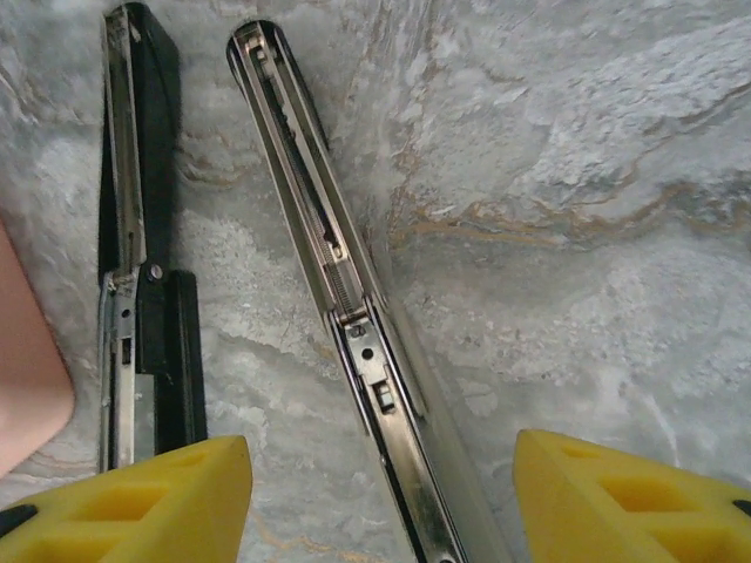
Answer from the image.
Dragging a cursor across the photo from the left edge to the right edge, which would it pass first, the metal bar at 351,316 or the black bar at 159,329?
the black bar
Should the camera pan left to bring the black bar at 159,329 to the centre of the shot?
yes
